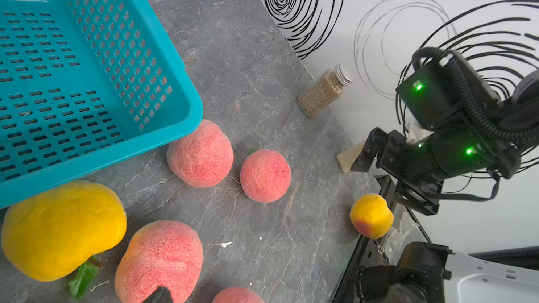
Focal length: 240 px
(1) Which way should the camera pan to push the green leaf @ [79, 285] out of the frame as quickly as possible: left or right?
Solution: right
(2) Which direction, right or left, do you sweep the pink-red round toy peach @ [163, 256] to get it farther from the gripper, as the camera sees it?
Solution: left
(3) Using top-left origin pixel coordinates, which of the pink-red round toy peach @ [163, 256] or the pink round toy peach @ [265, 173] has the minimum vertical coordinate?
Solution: the pink round toy peach
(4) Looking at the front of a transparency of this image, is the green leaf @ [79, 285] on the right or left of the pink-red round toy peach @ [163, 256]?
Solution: left
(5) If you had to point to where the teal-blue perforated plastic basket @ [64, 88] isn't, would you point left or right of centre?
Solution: right
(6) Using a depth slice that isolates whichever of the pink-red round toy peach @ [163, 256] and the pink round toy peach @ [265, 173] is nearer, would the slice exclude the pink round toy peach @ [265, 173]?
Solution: yes
